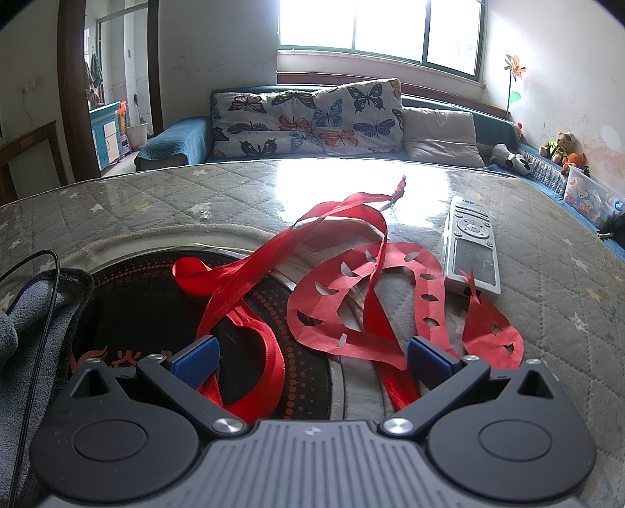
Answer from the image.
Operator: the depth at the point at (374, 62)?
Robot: approx. 124.6 cm
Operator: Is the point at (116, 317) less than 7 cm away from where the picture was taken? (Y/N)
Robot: N
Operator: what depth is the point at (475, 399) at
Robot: approx. 6.4 cm
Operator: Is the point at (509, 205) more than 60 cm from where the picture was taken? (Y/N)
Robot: N
